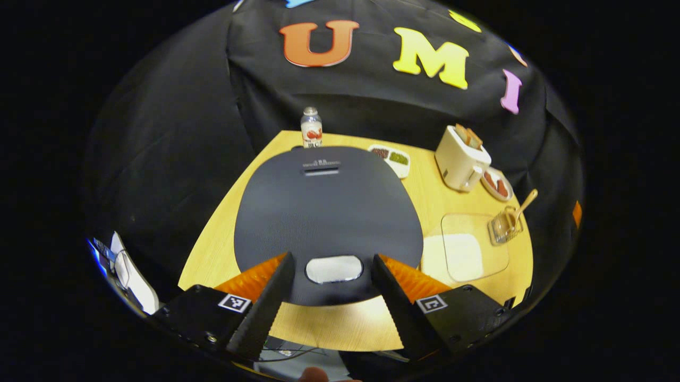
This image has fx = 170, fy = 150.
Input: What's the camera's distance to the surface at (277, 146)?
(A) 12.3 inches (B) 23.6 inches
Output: B
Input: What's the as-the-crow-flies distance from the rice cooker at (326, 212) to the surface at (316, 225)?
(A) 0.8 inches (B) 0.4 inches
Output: A
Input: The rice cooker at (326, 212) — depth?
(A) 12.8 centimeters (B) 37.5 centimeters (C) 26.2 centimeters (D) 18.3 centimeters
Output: D
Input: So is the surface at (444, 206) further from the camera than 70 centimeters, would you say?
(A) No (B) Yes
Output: A
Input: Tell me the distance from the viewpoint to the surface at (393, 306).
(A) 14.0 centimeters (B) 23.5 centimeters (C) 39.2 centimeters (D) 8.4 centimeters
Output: D
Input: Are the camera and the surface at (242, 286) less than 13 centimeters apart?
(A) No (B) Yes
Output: B
